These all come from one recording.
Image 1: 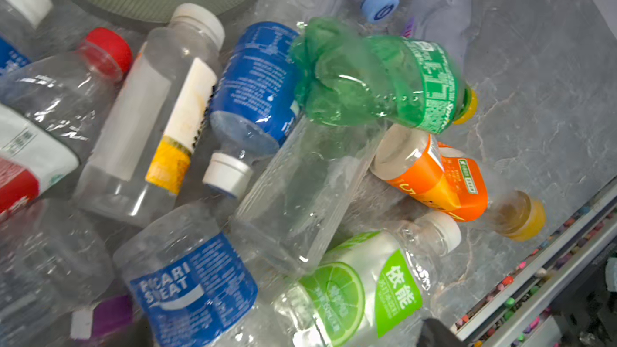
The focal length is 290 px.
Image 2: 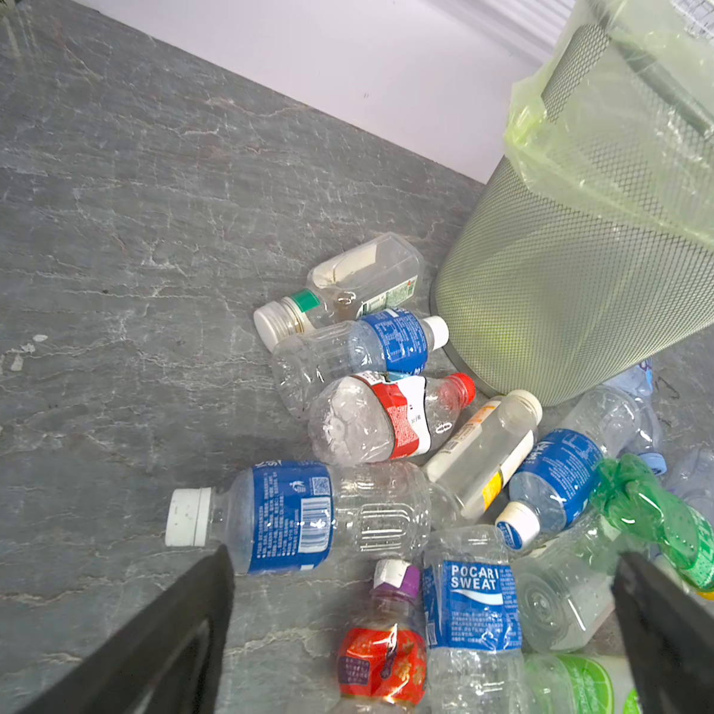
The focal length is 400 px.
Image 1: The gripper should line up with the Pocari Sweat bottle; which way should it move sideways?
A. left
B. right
A
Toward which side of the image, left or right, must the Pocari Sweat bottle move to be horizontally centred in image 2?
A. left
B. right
A
